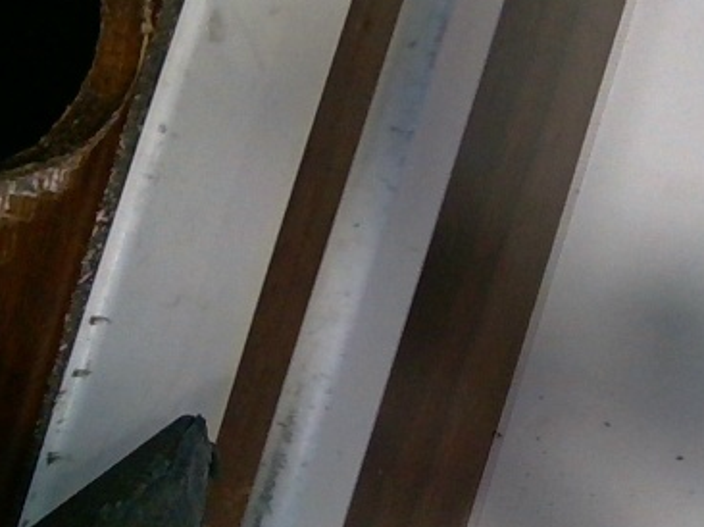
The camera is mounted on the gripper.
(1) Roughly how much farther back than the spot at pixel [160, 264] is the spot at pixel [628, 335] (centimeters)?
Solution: 13.4
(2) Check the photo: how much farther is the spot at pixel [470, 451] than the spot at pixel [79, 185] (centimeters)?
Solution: 13.8
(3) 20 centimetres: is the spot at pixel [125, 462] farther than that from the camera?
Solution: No
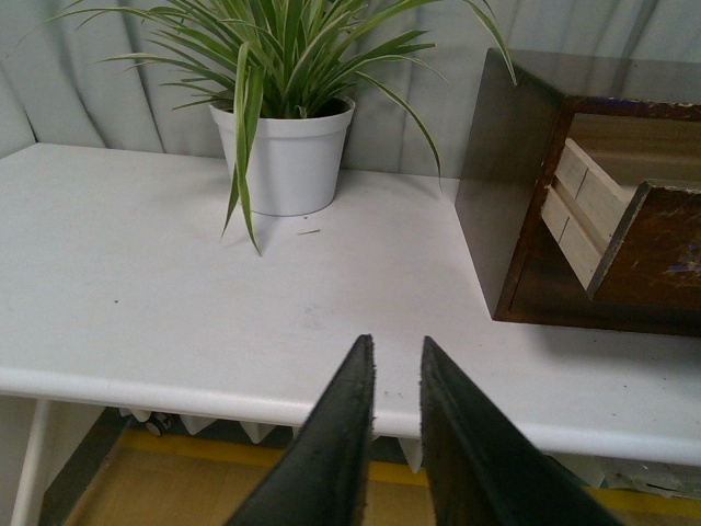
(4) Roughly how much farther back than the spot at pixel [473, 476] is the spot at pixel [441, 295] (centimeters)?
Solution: 38.9
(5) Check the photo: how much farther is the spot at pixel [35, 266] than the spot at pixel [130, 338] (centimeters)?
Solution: 7.4
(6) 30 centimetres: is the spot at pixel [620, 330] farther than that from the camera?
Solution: Yes
